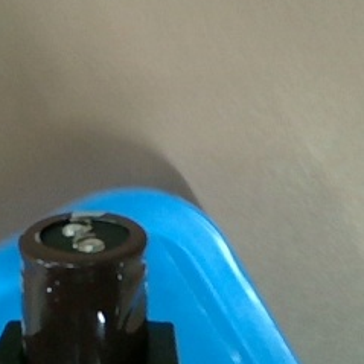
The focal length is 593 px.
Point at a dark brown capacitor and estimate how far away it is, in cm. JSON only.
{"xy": [81, 348], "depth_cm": 12.8}
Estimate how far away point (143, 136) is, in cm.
22.4
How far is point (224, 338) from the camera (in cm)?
23.9
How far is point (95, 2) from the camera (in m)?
0.211
